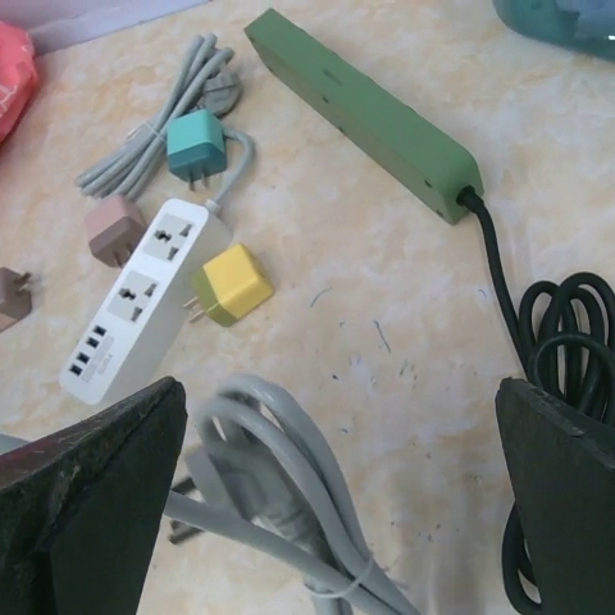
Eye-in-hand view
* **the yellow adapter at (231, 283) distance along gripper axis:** 17.2 centimetres
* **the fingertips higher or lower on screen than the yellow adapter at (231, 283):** Lower
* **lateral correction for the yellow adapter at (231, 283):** Left 8.0 centimetres
